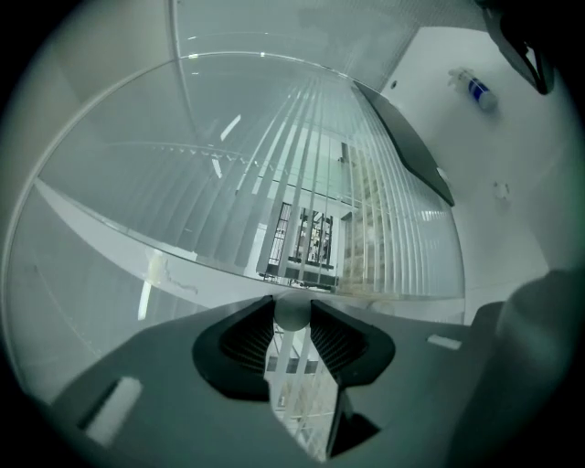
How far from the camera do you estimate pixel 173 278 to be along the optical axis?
9.5cm

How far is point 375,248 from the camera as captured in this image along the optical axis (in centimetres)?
17.3

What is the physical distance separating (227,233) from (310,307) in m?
0.109

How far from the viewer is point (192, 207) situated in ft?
0.462

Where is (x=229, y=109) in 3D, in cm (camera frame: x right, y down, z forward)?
(-13.1, -25.8, 22.0)

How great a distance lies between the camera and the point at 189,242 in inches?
5.01

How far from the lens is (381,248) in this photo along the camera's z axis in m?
0.174

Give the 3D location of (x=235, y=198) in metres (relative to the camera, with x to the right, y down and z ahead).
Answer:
(-0.068, -0.039, 0.156)

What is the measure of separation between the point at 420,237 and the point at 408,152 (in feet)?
0.646

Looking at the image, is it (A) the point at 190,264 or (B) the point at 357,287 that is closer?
(A) the point at 190,264

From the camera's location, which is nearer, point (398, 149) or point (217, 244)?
point (217, 244)

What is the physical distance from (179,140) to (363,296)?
13.91 inches

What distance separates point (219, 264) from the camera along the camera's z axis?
12.7 cm

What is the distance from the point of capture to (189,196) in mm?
145

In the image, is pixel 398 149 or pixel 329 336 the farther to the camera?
pixel 398 149

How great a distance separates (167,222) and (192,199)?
4.0 centimetres

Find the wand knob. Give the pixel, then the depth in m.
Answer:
(291, 315), 0.099 m

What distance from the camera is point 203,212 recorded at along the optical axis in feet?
0.465
